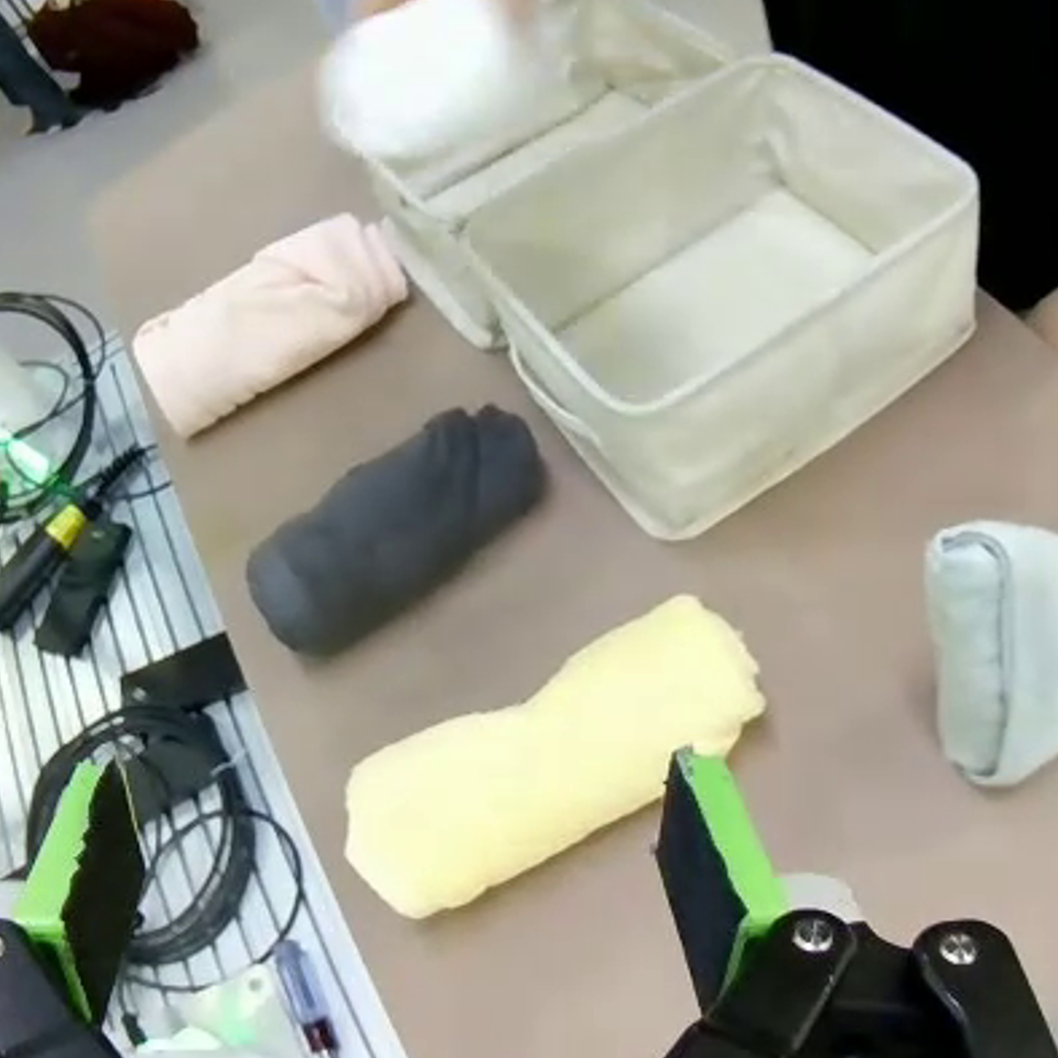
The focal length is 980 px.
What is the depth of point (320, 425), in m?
0.774
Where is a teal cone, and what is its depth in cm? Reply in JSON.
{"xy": [1051, 635], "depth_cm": 37.0}
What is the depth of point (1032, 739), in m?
0.409
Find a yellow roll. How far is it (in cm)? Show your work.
Position in the image: (554, 753)
Endpoints: (351, 864), (753, 655)
Size in the image = sqrt((753 - 351)^2 + (864 - 655)^2) = 453 px
Actual size: about 24.2 cm
Depth = focal length * actual size / size in the image = 980 * 24.2 / 453 = 52.4 cm
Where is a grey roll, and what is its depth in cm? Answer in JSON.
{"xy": [393, 530], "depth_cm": 61.1}
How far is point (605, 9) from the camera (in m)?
0.790
